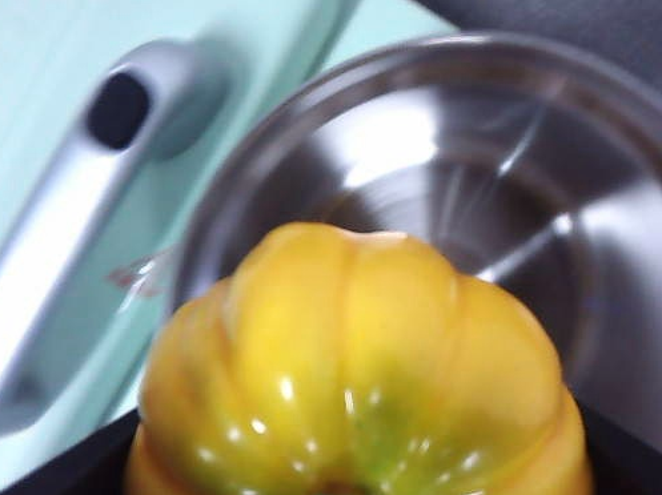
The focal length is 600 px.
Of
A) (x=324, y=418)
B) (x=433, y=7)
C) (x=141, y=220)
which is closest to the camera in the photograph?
(x=324, y=418)

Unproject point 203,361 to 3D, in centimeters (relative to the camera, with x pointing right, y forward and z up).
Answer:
(-2.0, 9.2, -1.7)

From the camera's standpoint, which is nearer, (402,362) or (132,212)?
(402,362)

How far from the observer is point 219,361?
91 millimetres

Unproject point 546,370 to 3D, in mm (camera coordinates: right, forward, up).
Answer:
(33, 91, -19)

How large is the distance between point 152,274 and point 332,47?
10.3 cm

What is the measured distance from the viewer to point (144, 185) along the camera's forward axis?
0.20 m

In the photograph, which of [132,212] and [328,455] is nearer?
[328,455]

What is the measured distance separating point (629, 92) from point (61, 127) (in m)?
0.17

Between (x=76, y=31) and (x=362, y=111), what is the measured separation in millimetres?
104

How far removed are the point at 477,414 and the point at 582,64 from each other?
0.350 feet

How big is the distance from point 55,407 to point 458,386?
0.601 feet

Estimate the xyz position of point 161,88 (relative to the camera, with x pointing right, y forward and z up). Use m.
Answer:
(-0.047, 0.173, 0.045)

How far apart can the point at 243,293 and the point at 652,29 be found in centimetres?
26.8

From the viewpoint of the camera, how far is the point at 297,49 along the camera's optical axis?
0.675ft

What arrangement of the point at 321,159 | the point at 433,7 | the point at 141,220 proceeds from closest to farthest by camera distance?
the point at 321,159 → the point at 141,220 → the point at 433,7

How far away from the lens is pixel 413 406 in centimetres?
8.5

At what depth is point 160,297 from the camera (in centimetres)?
22.7

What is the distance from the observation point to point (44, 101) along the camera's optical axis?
0.21 m

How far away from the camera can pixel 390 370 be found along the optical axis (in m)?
0.09

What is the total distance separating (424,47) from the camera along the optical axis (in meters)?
0.17

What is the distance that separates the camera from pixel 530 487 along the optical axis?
0.279ft

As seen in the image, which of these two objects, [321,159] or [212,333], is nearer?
[212,333]
